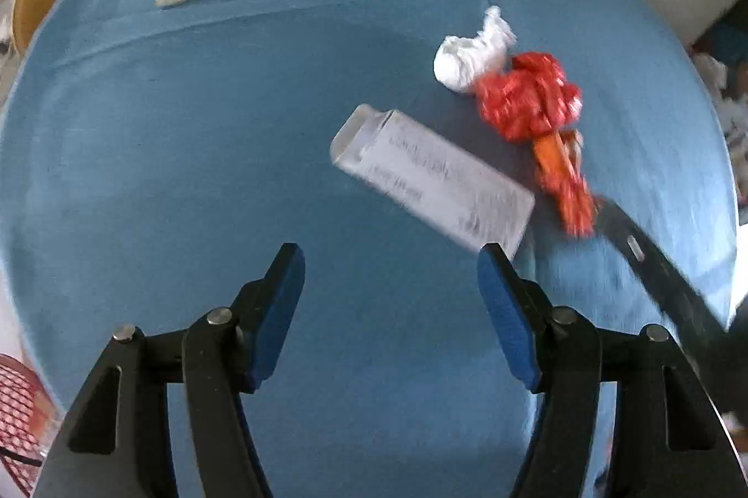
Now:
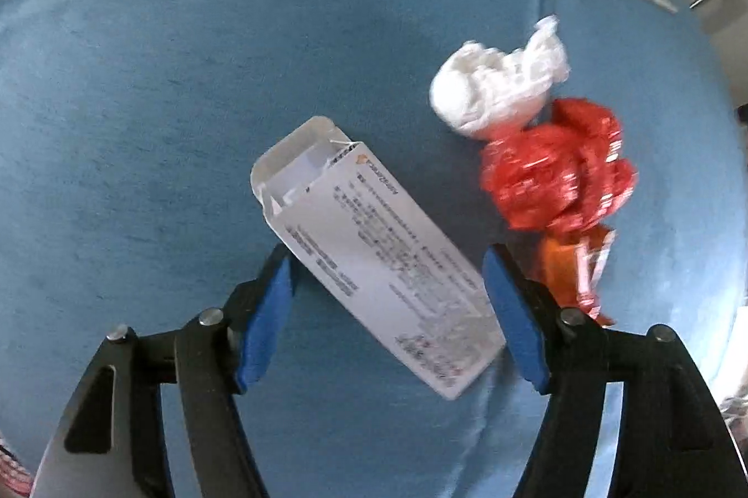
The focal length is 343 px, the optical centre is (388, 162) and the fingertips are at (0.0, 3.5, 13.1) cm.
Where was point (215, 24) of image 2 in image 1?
[268, 60]
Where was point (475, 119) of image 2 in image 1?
[466, 79]
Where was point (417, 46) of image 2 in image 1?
[415, 48]
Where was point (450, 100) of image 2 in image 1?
[447, 72]
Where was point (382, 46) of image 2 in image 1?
[392, 52]
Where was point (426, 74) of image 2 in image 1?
[426, 63]
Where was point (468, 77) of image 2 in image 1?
[454, 55]
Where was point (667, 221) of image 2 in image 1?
[629, 129]
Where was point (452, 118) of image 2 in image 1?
[452, 83]
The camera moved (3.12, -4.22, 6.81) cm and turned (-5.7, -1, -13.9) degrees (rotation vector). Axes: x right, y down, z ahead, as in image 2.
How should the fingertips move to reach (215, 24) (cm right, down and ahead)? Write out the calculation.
Same point in image 1: (268, 60)
Lens distortion: too large to triangulate
Depth ≈ 14.0 cm
Right of the camera ≈ -8.3 cm
Down from the camera ≈ -6.7 cm
From the fingertips = (right, down, depth) - fingertips = (-8.3, -6.7, 14.0) - (0.0, 3.5, 13.1) = (-8.3, -10.2, 0.9) cm
Between the fingers? no
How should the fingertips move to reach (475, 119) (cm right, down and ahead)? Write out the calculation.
Same point in image 1: (466, 79)
Lens distortion: small
Corrected for the turn = (466, 79) rotated by (5.7, 1, 13.9) degrees = (497, 65)
Parallax in y = 65 - 119 = -54 px
Pixels from centre = 65 - 162 = -97 px
Depth = (focal length * move down - pixels from centre * move ahead) / parallax = (343 * (-4.22) - (-97) * 6.81) / (-54) = (-1447.46 - (-660.57)) / (-54) = -786.89 / (-54) = 14.6 cm
Right of the camera = (x - centre x) * depth / focal length = (475 - 388) * 14.6 / 343 = 3.7 cm
Down from the camera = (y - centre y) * depth / focal length = (119 - 162) * 14.6 / 343 = -1.8 cm
From the fingertips = (right, down, depth) - fingertips = (3.7, -1.8, 14.6) - (0.0, 3.5, 13.1) = (3.7, -5.3, 1.5) cm
Between the fingers? no
